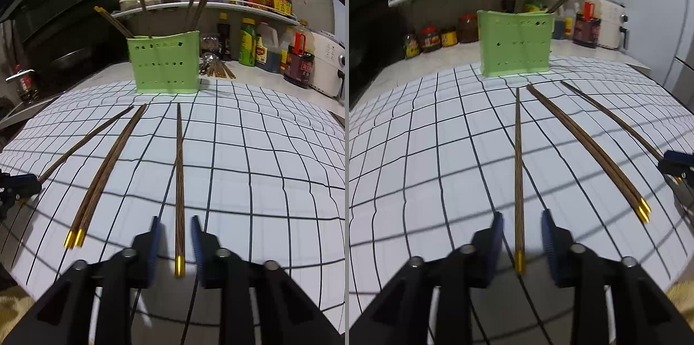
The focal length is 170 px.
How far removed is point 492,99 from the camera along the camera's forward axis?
0.24 m

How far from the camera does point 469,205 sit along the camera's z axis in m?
0.14

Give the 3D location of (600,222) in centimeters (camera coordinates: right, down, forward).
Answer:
(6.8, 4.2, 13.2)

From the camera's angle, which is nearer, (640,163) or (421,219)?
(421,219)

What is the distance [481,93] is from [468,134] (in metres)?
0.10

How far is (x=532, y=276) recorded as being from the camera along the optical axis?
10.7 cm

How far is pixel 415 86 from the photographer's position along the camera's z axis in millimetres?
285

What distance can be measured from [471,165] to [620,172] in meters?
0.15

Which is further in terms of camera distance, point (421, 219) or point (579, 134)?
point (579, 134)

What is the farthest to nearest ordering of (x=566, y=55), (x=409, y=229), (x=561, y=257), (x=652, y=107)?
1. (x=566, y=55)
2. (x=652, y=107)
3. (x=409, y=229)
4. (x=561, y=257)

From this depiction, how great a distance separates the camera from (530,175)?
15.7 cm

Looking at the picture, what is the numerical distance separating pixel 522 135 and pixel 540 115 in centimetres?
4.7

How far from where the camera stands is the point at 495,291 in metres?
0.10

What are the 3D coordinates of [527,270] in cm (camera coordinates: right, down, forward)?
(0.4, 6.9, 10.9)

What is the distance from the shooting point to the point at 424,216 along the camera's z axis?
127 millimetres

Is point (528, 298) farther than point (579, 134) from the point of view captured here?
No

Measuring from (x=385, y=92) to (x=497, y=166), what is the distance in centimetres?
40.0

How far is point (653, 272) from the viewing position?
0.10m

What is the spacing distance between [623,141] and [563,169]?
103 millimetres

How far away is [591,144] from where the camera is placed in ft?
0.60

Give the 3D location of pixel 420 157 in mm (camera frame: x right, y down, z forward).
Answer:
(-111, -17, 167)

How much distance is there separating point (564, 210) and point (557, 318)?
0.09m

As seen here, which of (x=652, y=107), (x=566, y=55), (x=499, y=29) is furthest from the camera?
(x=566, y=55)
